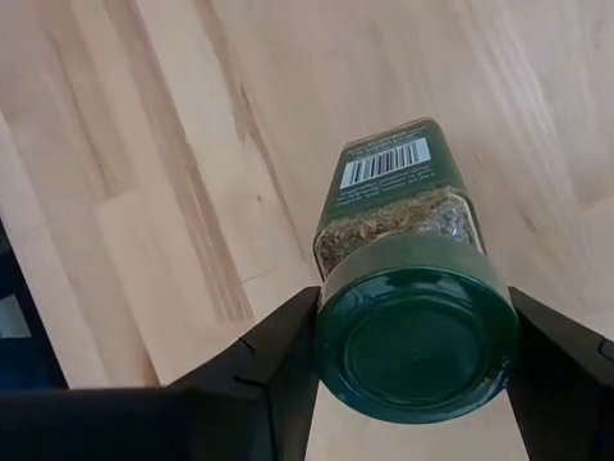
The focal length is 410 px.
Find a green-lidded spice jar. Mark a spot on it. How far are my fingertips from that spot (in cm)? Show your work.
Where the fingertips would meet: pixel (410, 302), depth ≈ 10.9 cm
Green-lidded spice jar: pixel (416, 325), depth ≈ 8.1 cm
Ahead = object depth - fingertip depth = 8.1 - 10.9 = -2.8 cm
Right of the fingertips ≈ -0.2 cm
Down from the fingertips ≈ 0.0 cm
Total distance = √(ahead² + right² + down²) = √((-2.8)² + (-0.2)² + 0.0²) = 2.8 cm
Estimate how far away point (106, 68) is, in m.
0.254
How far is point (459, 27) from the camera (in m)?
0.188
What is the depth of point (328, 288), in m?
0.086
